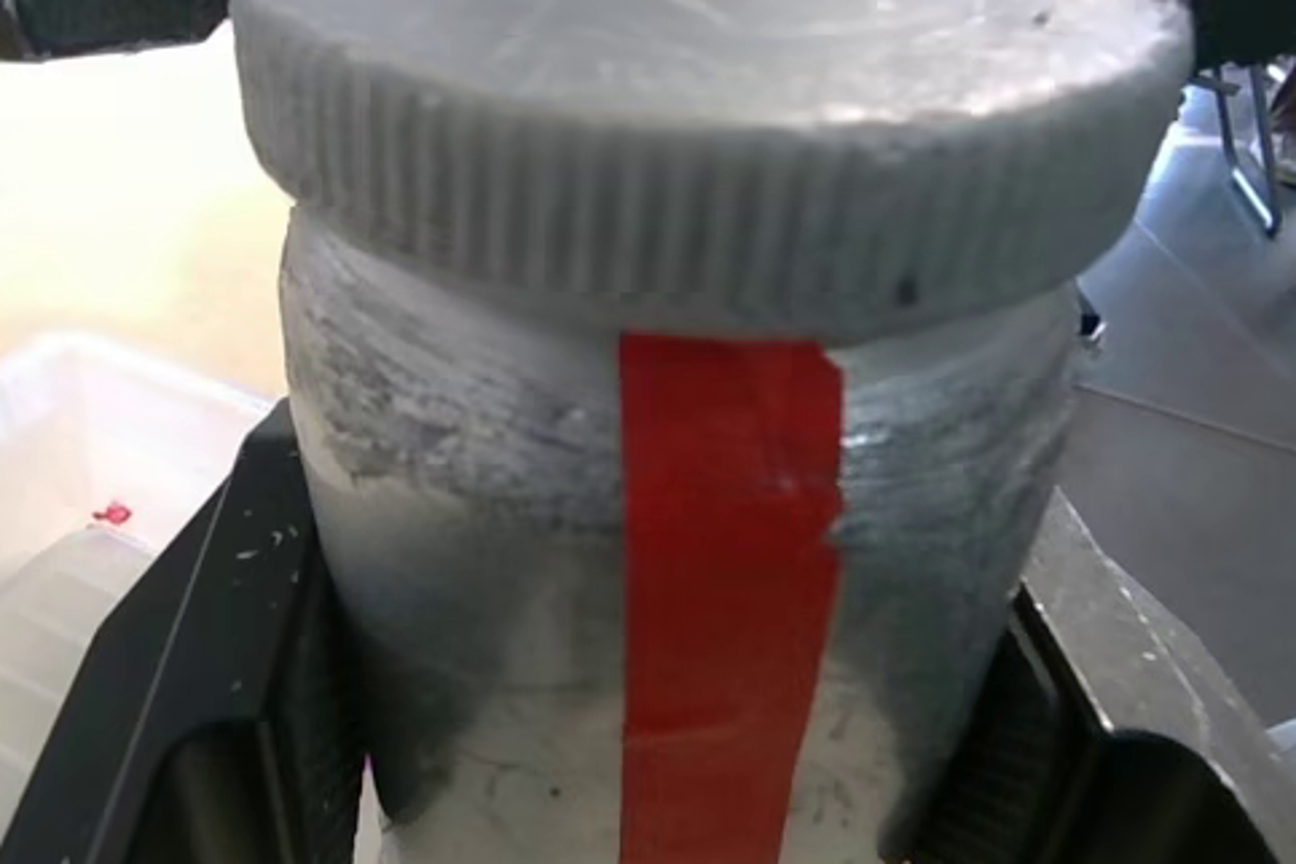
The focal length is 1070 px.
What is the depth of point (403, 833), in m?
0.08
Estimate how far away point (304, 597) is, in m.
0.06
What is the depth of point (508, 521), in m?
0.06
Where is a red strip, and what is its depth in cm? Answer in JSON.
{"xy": [733, 427], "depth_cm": 5.2}
